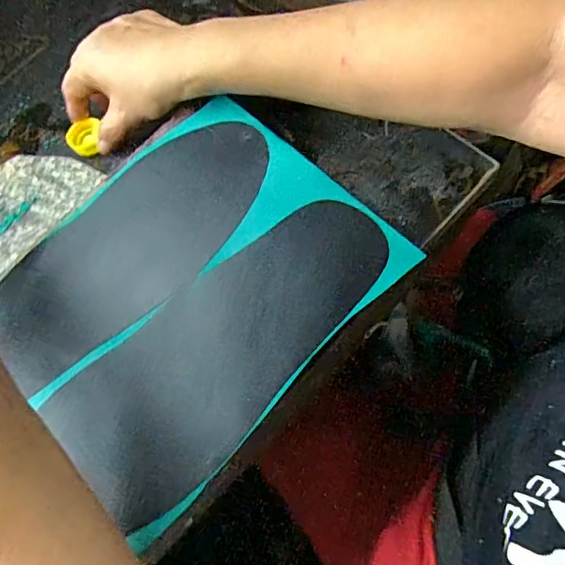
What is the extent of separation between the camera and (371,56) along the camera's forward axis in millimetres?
284

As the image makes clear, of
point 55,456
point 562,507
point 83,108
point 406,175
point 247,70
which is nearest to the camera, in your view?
point 55,456

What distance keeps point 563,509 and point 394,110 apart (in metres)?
0.246

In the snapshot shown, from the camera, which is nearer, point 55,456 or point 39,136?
point 55,456

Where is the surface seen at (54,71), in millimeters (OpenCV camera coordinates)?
(-215, -199, 462)

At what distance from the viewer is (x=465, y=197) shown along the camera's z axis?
1.134 feet

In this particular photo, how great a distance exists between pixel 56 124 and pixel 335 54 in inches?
10.51

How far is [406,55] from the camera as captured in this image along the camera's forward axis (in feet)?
0.896

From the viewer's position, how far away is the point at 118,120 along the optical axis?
365 millimetres

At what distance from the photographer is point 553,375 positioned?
398 millimetres

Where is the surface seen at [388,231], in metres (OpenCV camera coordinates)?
(0.065, -0.031, 0.301)

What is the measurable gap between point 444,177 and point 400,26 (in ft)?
0.381

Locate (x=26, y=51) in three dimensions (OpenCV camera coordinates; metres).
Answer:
(-0.245, -0.221, 0.468)

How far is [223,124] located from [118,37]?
0.097m

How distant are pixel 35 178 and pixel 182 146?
0.406 ft

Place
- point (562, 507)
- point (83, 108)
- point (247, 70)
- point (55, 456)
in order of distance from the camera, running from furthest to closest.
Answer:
point (83, 108)
point (247, 70)
point (562, 507)
point (55, 456)

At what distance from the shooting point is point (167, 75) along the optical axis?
32.9 centimetres

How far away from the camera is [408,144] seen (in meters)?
0.366

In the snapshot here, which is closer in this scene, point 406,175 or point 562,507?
point 562,507

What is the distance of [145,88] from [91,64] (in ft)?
0.152

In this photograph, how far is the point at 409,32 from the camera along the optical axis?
27.0 centimetres

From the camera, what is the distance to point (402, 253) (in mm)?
297

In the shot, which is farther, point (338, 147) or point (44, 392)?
point (338, 147)
